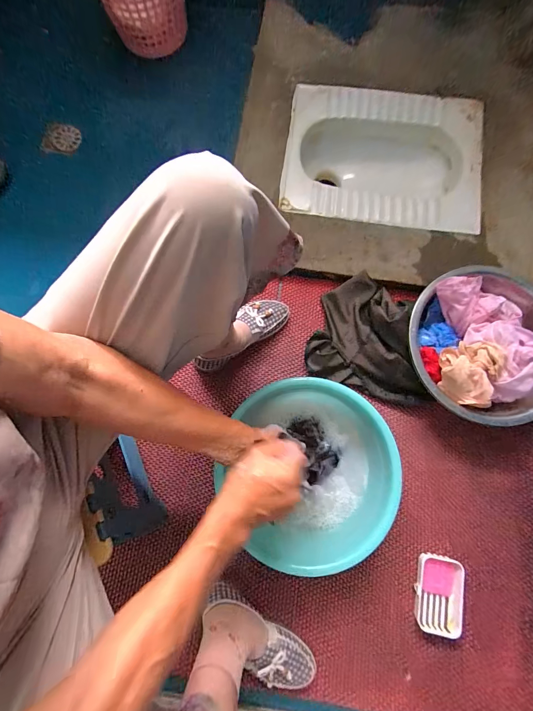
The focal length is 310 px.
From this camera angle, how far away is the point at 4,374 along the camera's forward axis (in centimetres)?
22.8

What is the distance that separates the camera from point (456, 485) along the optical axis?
66.7 centimetres

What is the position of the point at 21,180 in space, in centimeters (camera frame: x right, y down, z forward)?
(-57.1, -40.9, 73.1)

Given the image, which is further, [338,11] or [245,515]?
[338,11]

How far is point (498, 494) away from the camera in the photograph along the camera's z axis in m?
0.656

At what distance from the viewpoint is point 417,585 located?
60.3cm

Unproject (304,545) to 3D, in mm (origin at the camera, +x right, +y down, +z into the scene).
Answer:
(67, 338, 557)

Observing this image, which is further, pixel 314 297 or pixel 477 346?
pixel 314 297

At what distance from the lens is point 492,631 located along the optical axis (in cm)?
58.5

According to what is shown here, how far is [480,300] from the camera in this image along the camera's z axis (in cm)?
67.0

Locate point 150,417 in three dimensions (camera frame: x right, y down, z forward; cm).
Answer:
(-12.8, 6.9, 34.5)

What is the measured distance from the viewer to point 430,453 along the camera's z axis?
0.678m

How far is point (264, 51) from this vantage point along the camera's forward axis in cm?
84.7

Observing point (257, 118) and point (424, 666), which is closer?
point (424, 666)

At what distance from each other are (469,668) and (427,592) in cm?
12.4

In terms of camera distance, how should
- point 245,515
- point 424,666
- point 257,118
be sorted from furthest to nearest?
point 257,118
point 424,666
point 245,515

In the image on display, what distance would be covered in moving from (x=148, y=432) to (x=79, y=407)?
0.258 feet

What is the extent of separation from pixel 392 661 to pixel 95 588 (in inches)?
21.80

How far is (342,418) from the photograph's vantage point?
2.095ft

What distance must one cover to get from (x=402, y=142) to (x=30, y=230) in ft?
3.246

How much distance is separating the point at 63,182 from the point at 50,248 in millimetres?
187

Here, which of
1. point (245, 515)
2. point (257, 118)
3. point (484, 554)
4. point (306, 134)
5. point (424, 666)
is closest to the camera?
point (245, 515)

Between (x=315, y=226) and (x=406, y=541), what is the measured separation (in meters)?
0.718
